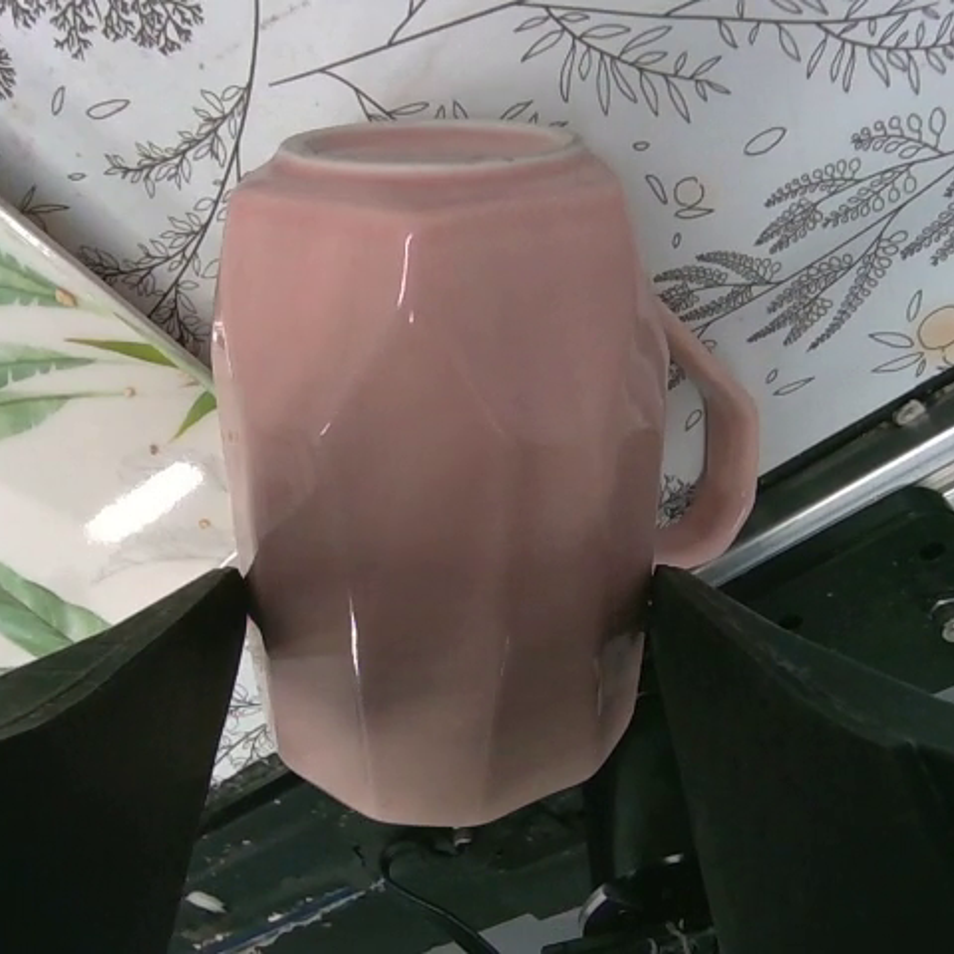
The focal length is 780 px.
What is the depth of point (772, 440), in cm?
19.0
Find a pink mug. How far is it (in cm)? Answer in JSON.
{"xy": [446, 338], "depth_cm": 10.7}
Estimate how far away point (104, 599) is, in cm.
22.3
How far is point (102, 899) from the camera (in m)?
0.09
